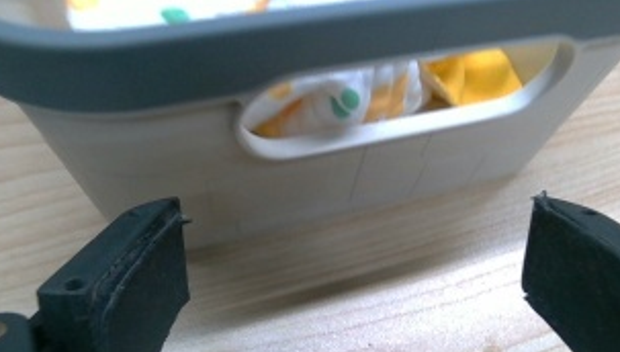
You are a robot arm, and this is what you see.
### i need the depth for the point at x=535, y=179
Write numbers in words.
eighteen centimetres

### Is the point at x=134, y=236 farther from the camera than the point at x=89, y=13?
no

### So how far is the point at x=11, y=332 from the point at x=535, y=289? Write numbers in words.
ten centimetres

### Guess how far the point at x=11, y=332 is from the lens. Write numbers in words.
six centimetres

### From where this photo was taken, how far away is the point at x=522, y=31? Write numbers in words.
ten centimetres

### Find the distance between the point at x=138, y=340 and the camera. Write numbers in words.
seven centimetres

